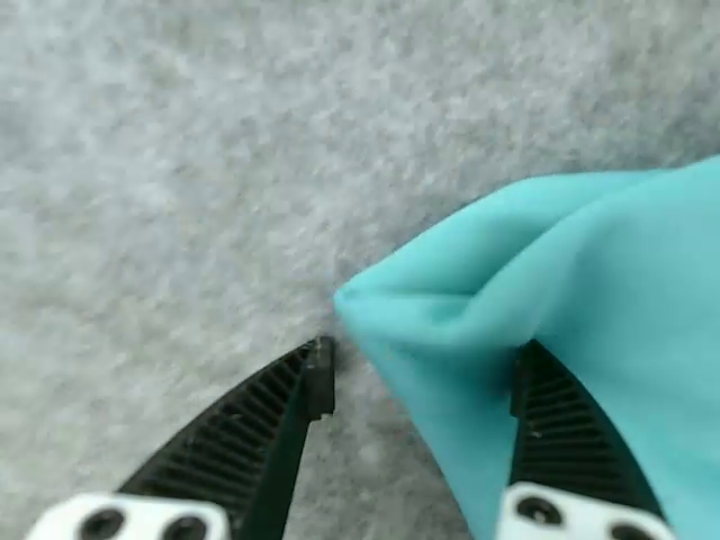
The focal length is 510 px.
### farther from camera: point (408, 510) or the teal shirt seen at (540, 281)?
Point (408, 510)

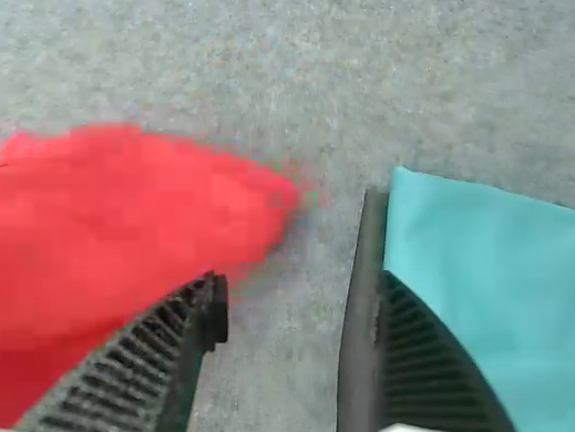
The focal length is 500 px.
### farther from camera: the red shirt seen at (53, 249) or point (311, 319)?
Point (311, 319)

